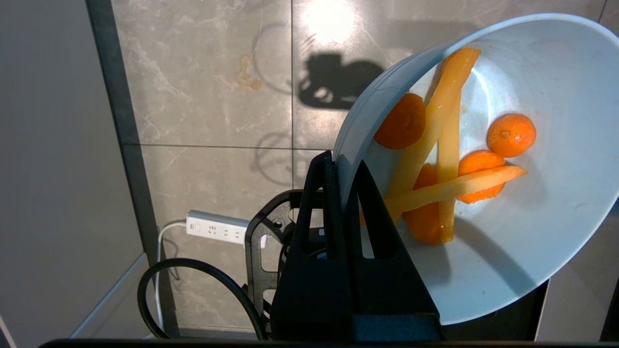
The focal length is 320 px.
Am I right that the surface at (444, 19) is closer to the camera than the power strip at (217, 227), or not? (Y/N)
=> Y.
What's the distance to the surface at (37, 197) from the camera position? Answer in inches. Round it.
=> 18 in.
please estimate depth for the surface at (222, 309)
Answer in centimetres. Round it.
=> 97 cm.
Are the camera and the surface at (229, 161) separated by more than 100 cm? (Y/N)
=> N.
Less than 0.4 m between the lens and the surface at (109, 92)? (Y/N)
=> N.
